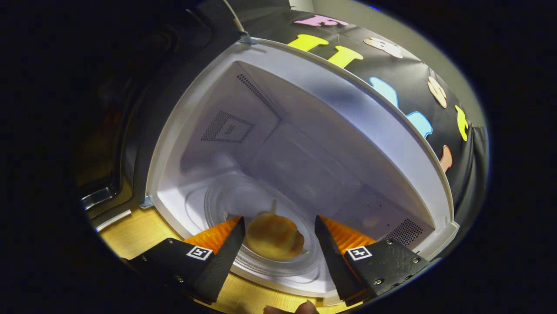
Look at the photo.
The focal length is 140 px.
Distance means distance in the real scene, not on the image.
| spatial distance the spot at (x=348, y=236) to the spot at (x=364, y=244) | 2 centimetres |
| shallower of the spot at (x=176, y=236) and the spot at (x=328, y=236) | the spot at (x=328, y=236) |
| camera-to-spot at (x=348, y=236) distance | 10 centimetres |
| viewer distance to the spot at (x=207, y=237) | 9 centimetres |
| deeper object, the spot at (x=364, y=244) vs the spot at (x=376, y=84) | the spot at (x=376, y=84) |
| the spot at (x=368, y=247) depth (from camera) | 7 centimetres |
